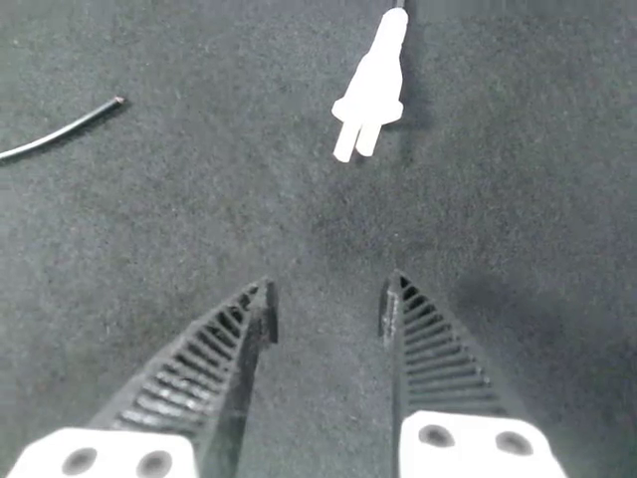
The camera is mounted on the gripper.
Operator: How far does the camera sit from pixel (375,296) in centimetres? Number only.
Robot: 15.1
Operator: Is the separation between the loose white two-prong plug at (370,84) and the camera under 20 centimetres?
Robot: Yes
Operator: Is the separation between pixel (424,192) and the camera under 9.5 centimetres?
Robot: No
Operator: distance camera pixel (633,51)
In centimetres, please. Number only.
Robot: 14.0
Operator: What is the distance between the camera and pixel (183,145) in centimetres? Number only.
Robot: 16.6
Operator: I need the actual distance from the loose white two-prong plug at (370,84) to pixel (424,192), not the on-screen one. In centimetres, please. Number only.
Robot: 4.0
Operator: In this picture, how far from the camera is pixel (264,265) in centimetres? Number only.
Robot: 15.8
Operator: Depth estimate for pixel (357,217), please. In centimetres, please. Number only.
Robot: 15.3
